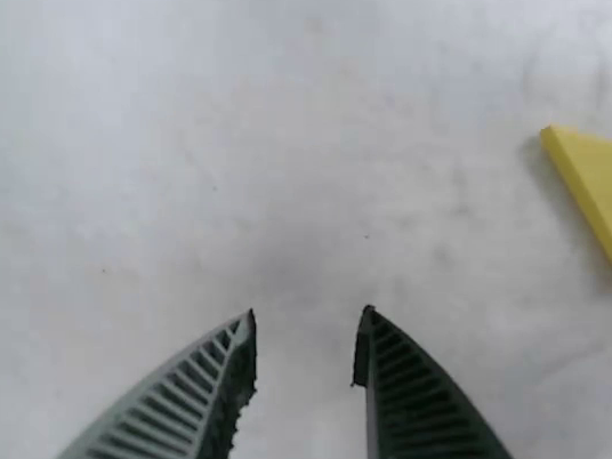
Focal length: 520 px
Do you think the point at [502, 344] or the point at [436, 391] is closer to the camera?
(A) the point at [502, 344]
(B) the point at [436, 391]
(B) the point at [436, 391]

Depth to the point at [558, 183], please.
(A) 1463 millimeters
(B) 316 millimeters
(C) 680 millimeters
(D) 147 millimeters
(D) 147 millimeters

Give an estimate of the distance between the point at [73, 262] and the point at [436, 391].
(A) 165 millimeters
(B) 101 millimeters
(B) 101 millimeters

